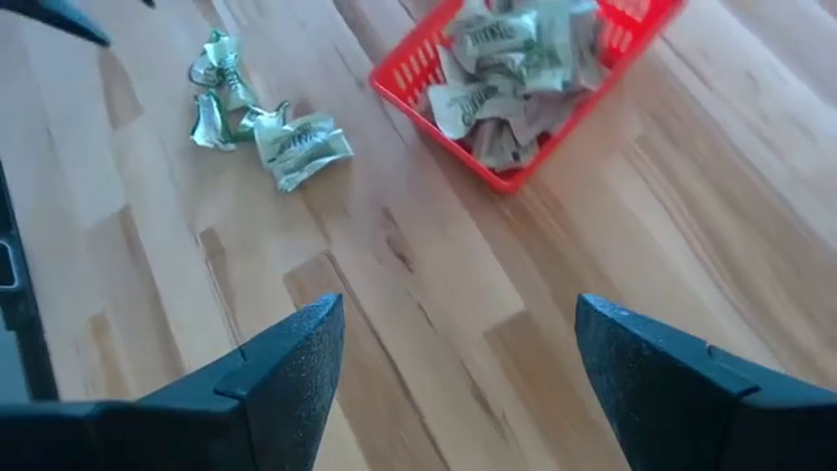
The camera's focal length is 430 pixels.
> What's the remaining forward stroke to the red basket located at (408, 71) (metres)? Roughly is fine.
Looks like 0.20 metres.
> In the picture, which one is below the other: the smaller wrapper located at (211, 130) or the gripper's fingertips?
The gripper's fingertips appear below the smaller wrapper located at (211, 130) in the picture.
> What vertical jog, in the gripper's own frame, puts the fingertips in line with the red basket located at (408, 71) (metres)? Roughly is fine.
Move 0.06 metres up.
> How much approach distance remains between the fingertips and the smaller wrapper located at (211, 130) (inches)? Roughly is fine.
Approximately 9 inches.
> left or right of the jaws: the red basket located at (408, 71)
The red basket located at (408, 71)? left.
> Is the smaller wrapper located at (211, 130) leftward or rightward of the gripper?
Pretty sure it's left.
